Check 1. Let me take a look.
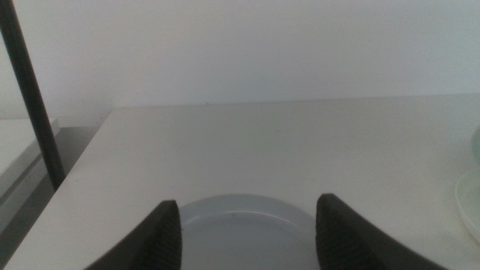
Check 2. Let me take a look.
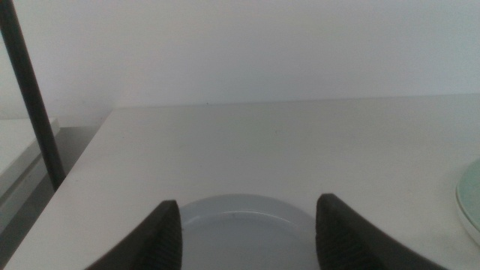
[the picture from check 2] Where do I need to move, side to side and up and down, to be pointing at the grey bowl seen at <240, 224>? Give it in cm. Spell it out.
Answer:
left by zero centimetres; down by fourteen centimetres
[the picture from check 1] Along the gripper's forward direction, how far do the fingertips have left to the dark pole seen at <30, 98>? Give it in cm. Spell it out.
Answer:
twenty-eight centimetres
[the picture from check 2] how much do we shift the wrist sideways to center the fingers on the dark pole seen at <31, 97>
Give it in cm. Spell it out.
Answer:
left by twenty-five centimetres
